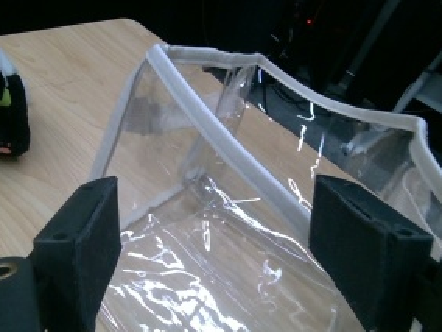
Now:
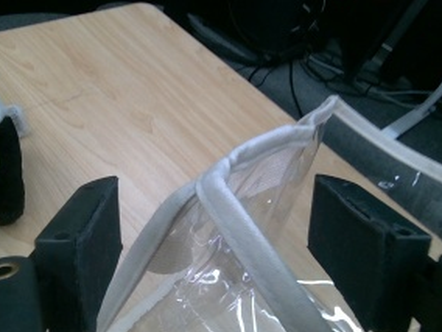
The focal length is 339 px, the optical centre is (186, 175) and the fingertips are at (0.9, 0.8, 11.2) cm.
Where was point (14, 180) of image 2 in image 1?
[22, 119]
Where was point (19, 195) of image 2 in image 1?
[26, 132]
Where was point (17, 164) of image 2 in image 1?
[25, 112]
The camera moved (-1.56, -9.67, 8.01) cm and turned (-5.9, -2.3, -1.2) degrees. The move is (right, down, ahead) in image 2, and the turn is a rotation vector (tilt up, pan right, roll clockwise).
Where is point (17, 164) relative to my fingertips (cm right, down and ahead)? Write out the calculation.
In image 1: (25, 112)
Lens distortion: small
Without the rotation = (25, 112) rotated by (5.9, 2.3, 1.2) degrees = (39, 73)
Shift in y = 73 - 164 = -91 px
Pixels from centre = 73 - 175 = -102 px
Depth = (focal length · move down - pixels from centre · move ahead) / shift = (339 · (-9.67) - (-102) · 8.01) / (-91) = (-3278.13 - (-817.02)) / (-91) = -2461.11 / (-91) = 27.0 cm
Right of the camera = (x - centre x) · depth / focal length = (17 - 186) · 27.0 / 339 = -13.5 cm
Down from the camera = (y - centre y) · depth / focal length = (164 - 175) · 27.0 / 339 = -0.9 cm
From the fingertips = (right, down, depth) - fingertips = (-13.5, -0.9, 27.0) - (0.9, 0.8, 11.2) = (-14.4, -1.7, 15.8) cm
Is that point where the fingertips would close? no
